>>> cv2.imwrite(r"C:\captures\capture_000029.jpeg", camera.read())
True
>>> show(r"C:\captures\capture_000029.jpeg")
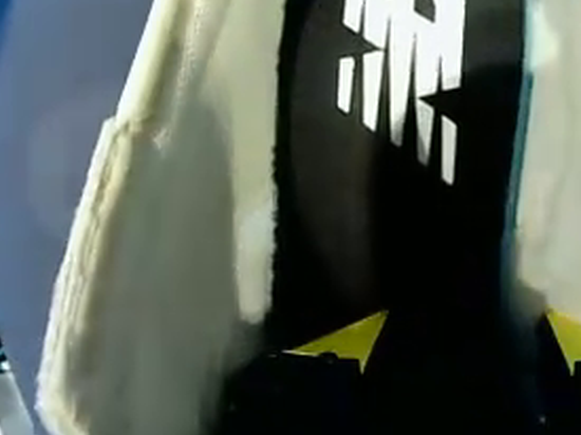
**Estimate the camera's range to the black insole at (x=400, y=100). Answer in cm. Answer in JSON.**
{"answer_cm": 9.8}

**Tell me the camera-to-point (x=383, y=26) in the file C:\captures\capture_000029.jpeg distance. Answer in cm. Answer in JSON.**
{"answer_cm": 9.6}

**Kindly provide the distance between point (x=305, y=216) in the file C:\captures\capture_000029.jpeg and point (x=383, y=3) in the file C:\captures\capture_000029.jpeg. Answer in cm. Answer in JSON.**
{"answer_cm": 5.6}

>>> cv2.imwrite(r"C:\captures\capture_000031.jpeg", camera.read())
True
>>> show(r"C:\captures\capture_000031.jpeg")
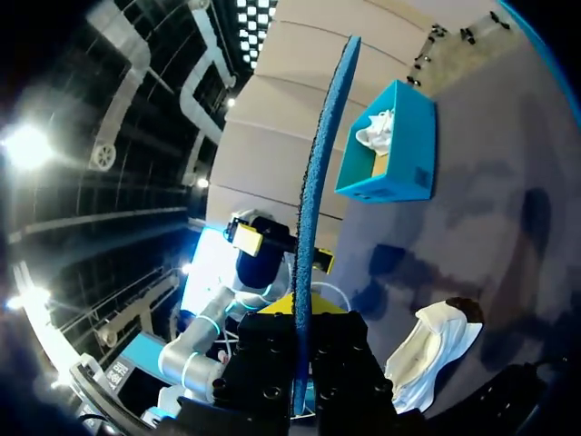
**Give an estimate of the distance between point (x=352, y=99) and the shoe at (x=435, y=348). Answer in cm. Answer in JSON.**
{"answer_cm": 240.5}

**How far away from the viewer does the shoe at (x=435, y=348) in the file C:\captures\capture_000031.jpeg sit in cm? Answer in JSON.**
{"answer_cm": 17.3}

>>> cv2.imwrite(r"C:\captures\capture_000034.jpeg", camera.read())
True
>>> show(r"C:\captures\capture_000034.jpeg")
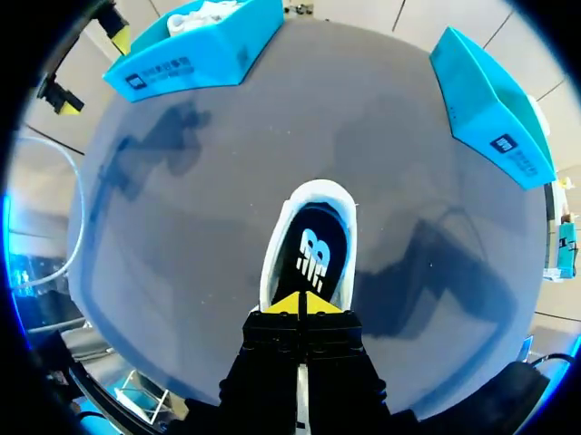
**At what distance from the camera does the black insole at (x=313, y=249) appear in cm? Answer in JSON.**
{"answer_cm": 14.8}

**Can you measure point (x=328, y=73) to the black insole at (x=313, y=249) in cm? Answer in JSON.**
{"answer_cm": 31.5}

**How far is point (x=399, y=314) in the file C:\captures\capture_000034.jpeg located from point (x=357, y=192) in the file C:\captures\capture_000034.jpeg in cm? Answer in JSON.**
{"answer_cm": 18.7}

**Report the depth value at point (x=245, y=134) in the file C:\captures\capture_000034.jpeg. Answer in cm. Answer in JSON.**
{"answer_cm": 25.3}

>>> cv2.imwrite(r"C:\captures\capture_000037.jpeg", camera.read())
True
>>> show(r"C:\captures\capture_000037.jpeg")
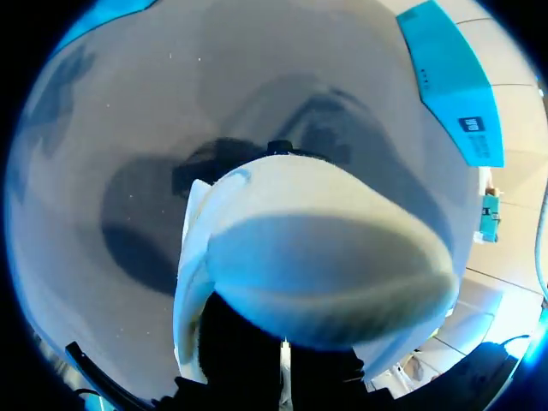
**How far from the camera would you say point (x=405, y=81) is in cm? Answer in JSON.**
{"answer_cm": 17.3}

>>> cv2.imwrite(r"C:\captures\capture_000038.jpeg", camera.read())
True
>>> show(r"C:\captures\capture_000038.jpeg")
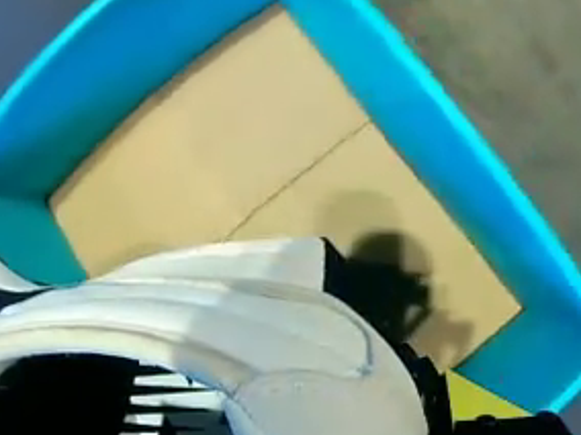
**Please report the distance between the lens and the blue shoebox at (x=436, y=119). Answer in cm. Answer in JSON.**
{"answer_cm": 22.7}

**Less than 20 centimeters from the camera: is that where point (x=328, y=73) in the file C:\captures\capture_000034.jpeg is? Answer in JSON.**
{"answer": false}

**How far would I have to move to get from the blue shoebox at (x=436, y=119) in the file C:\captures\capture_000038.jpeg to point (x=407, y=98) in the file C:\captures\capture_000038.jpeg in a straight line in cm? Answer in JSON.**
{"answer_cm": 2.7}

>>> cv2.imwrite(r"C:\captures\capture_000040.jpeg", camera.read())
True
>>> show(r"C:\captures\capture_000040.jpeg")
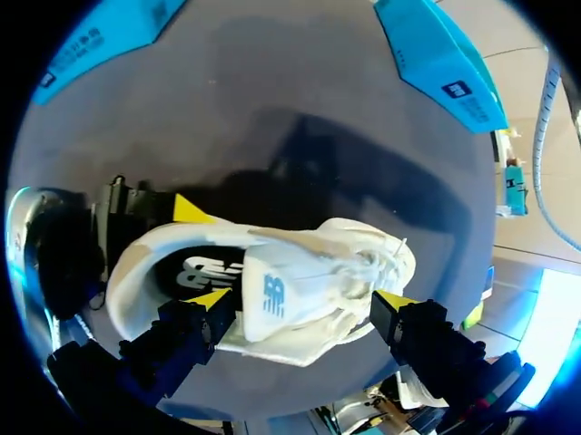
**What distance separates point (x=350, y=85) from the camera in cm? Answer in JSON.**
{"answer_cm": 20.7}

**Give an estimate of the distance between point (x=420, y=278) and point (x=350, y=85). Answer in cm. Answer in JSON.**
{"answer_cm": 33.8}

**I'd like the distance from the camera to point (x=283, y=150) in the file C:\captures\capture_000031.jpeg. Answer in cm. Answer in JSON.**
{"answer_cm": 177.1}

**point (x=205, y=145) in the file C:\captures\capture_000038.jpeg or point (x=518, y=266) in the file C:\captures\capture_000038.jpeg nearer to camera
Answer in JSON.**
{"answer": "point (x=518, y=266) in the file C:\\captures\\capture_000038.jpeg"}

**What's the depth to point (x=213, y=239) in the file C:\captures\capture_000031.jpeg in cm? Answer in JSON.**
{"answer_cm": 183.9}

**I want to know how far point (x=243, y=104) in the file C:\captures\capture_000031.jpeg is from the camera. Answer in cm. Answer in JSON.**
{"answer_cm": 163.9}

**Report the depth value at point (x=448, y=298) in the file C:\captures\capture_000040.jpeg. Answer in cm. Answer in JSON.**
{"answer_cm": 35.6}

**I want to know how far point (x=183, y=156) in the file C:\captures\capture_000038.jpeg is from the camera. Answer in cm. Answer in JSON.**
{"answer_cm": 36.4}

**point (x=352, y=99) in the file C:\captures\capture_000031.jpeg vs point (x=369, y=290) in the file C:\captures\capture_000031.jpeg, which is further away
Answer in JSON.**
{"answer": "point (x=352, y=99) in the file C:\\captures\\capture_000031.jpeg"}

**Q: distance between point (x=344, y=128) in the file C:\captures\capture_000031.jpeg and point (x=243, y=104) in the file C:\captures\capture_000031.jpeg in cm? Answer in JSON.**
{"answer_cm": 109.0}

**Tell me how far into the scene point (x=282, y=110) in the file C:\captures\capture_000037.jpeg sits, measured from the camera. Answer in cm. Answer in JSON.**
{"answer_cm": 12.2}

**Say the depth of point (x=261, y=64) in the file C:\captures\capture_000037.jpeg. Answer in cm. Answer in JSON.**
{"answer_cm": 11.0}

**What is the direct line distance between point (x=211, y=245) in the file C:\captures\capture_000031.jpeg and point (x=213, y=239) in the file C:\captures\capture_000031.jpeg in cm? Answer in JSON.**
{"answer_cm": 7.0}

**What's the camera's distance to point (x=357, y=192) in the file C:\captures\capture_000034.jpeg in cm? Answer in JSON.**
{"answer_cm": 24.5}

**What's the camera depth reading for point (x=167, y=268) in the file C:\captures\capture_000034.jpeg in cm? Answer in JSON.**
{"answer_cm": 23.5}

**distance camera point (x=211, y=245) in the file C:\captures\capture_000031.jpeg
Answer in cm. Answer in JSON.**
{"answer_cm": 181.3}

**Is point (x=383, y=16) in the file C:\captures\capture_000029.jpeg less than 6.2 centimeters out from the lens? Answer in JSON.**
{"answer": false}

